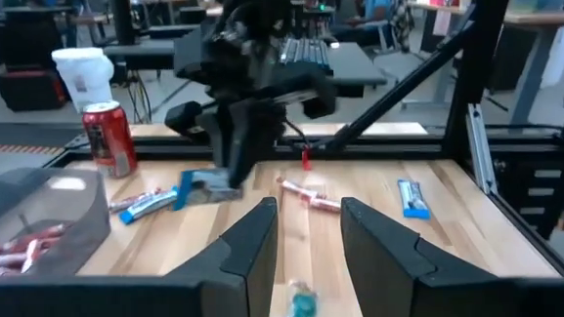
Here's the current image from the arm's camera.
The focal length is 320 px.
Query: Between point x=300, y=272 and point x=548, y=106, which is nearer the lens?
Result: point x=300, y=272
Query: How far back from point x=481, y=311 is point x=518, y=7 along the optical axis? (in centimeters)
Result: 160
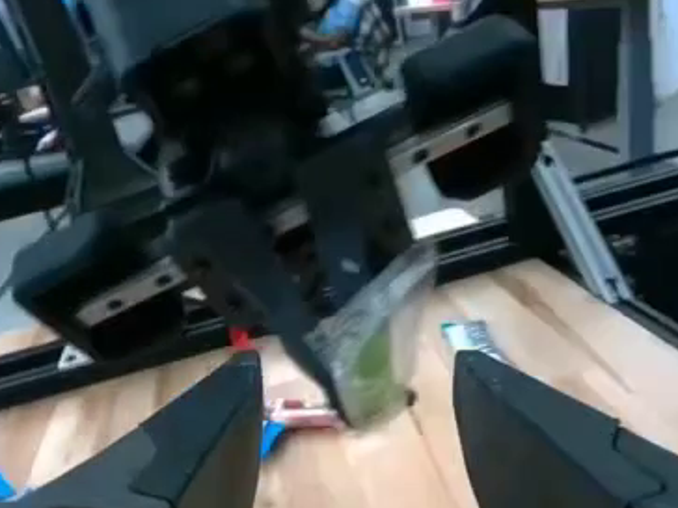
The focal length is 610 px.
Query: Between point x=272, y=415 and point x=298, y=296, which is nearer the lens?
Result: point x=298, y=296
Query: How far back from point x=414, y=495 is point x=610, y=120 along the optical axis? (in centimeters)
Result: 329
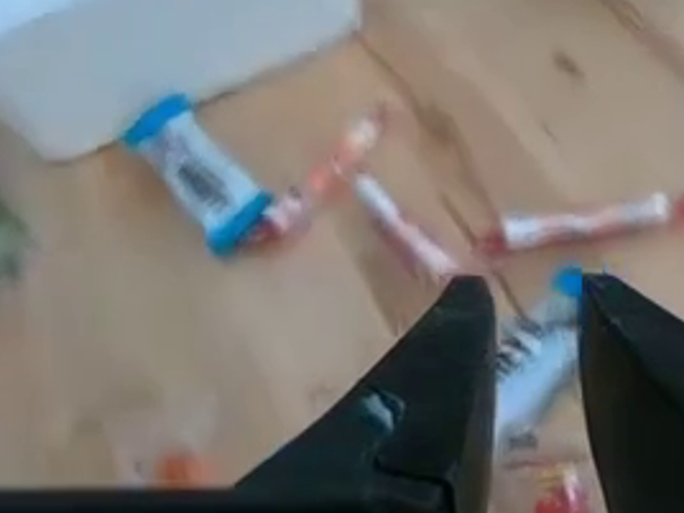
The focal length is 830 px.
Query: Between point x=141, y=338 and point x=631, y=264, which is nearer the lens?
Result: point x=631, y=264
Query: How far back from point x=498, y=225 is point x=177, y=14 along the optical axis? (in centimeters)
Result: 5
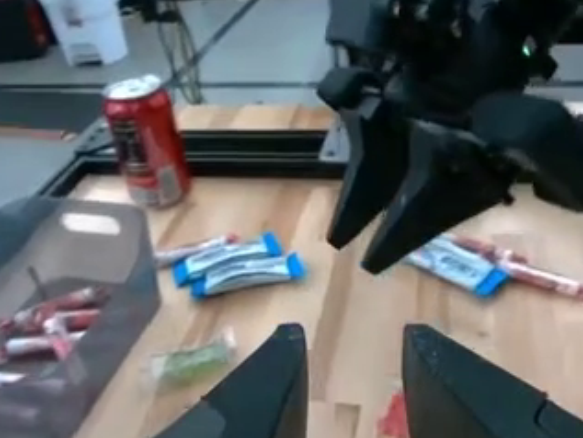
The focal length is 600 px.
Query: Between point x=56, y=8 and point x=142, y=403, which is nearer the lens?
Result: point x=142, y=403
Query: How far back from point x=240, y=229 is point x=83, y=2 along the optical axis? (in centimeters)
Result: 280
